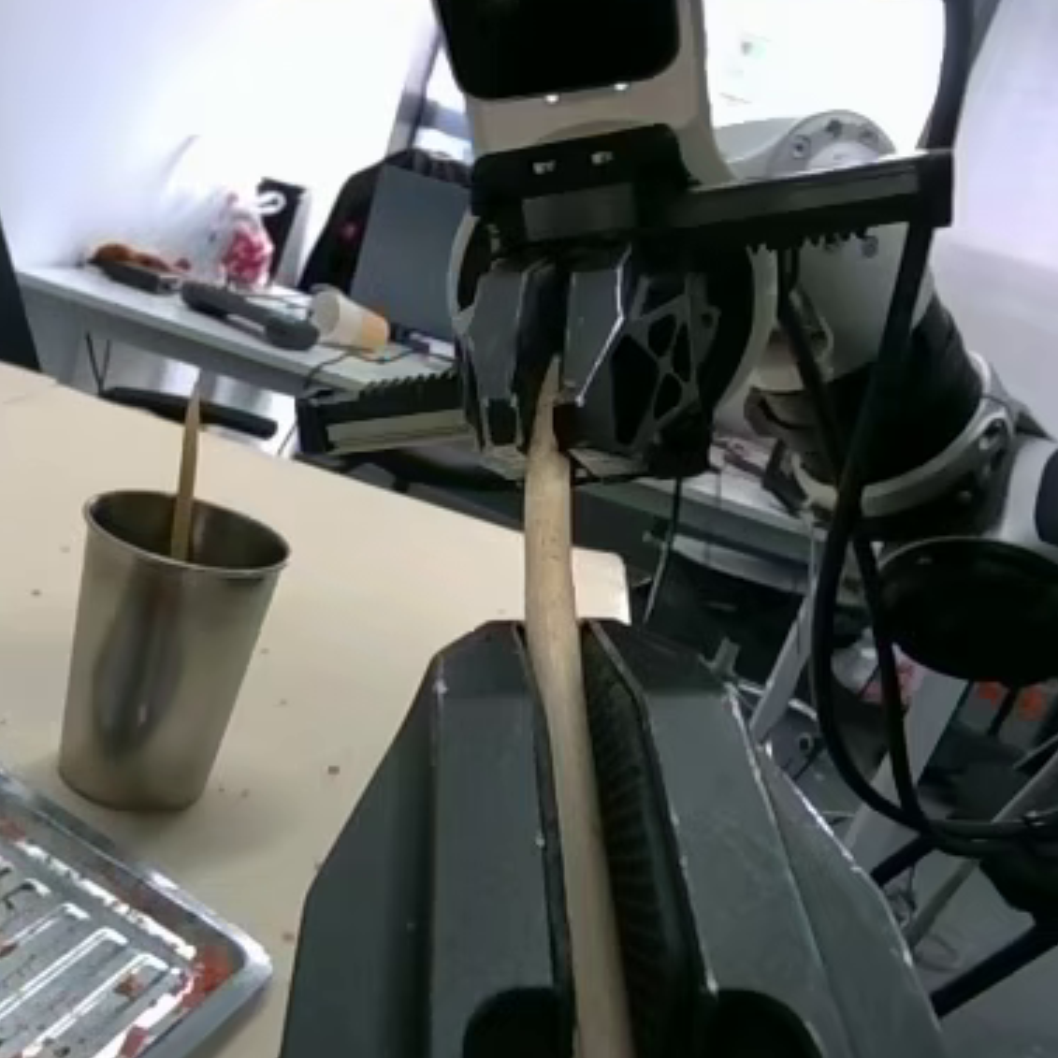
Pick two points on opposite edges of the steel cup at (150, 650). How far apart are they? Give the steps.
True size ≈ 5.3 cm
Edges: (74, 643), (249, 661)
Size in pixels = √((249 - 74)² + (661 - 643)²) = 176 px
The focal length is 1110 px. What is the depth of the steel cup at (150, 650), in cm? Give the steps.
Distance from the camera = focal length × true size / size in pixels = 1110 × 5.3 / 176 = 33.4 cm
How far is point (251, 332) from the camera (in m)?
1.457
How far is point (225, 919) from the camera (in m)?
0.308
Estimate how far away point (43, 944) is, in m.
0.272
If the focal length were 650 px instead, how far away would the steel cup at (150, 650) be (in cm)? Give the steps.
Distance from the camera = focal length × true size / size in pixels = 650 × 5.3 / 176 = 19.6 cm
